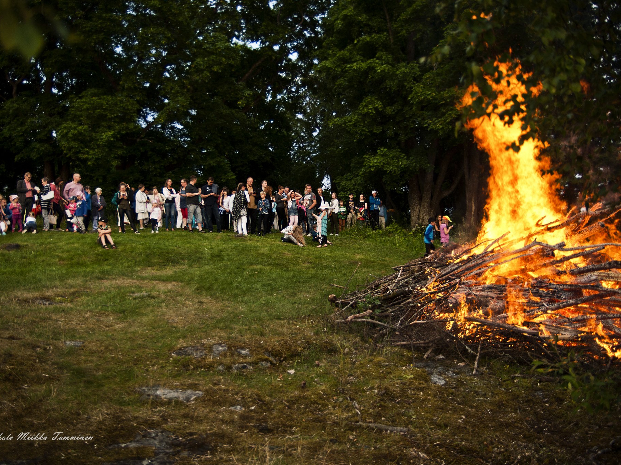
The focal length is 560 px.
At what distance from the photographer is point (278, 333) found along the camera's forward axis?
9.53m

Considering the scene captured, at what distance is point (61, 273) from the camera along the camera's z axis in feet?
44.5

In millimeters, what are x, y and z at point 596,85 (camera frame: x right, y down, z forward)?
(2611, -1348, 5166)

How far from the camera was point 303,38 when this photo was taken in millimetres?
33716

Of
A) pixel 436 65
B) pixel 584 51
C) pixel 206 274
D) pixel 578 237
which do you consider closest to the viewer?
pixel 584 51

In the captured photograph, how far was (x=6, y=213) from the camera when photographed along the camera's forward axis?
1974cm

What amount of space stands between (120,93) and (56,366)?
21.9 meters

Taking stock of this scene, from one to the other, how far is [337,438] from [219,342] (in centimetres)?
350

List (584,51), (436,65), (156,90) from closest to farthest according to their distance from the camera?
(584,51)
(436,65)
(156,90)

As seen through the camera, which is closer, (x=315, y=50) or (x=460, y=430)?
(x=460, y=430)

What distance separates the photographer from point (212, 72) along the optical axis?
29.2 metres

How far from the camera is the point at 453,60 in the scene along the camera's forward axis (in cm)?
2292

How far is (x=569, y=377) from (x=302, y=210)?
54.8 ft

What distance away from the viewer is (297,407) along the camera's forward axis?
6663 millimetres

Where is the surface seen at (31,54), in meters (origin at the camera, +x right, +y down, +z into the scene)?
(-1.01, -0.65, 2.03)

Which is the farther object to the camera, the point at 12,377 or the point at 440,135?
the point at 440,135

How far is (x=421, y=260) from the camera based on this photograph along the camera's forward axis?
36.3 ft

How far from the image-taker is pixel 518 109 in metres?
4.21

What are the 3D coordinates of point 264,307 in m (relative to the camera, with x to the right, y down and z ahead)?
(-0.93, 1.52, 11.34)

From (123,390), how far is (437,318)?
497cm

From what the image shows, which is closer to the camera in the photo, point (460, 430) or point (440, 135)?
point (460, 430)

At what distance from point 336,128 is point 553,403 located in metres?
27.0

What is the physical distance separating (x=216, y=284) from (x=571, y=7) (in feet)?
30.1
